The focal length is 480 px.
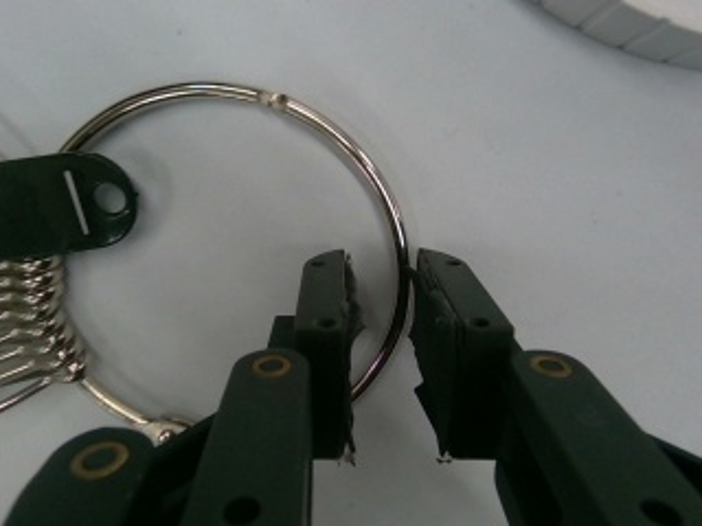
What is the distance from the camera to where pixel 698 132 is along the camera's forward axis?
107 millimetres

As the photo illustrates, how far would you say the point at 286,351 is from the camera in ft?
0.238

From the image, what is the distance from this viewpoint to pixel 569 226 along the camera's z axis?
111 millimetres

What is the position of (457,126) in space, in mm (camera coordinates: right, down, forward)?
(24, -31, 108)

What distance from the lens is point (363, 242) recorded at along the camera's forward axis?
0.367ft

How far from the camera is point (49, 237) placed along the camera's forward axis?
0.104 metres

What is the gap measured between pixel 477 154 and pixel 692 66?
0.049 metres

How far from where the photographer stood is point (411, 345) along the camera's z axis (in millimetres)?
116

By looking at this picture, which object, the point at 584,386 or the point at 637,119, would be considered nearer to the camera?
the point at 584,386

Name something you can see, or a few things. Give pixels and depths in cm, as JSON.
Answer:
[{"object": "black tag", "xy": [18, 204], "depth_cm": 10.0}]

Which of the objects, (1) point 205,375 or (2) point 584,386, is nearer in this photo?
(2) point 584,386

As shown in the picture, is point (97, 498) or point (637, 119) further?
point (637, 119)

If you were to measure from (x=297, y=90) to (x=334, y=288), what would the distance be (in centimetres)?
5.0

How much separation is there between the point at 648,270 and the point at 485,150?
4.8cm

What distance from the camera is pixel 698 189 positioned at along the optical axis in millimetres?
109

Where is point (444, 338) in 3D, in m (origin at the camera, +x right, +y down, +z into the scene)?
(0.015, 0.012, 0.076)

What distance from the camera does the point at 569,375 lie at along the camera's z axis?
6.5 cm

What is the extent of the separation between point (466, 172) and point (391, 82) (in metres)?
0.026
